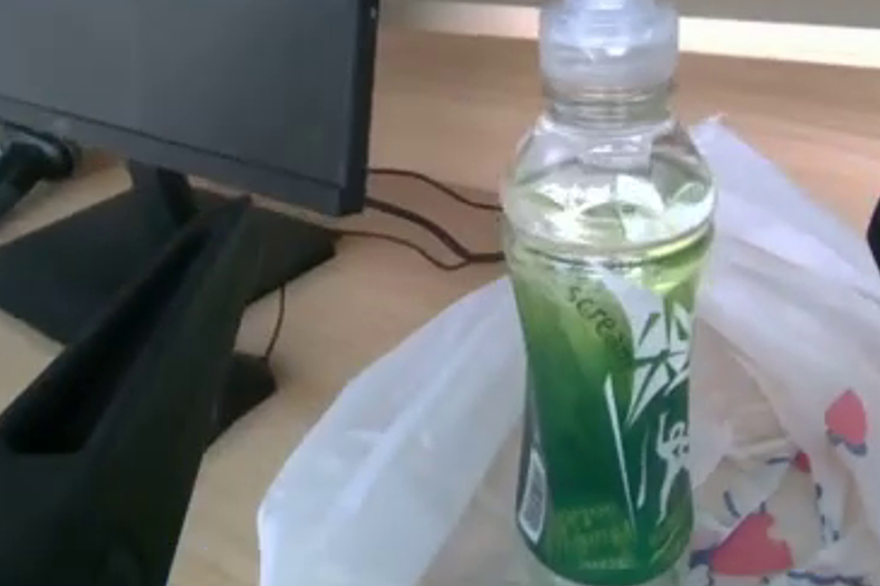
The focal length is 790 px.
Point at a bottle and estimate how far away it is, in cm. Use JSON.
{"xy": [608, 186], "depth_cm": 17.0}
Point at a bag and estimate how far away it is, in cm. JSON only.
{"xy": [840, 555], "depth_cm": 29.4}
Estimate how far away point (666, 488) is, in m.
0.219
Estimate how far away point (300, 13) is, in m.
0.321
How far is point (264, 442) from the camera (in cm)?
37.6
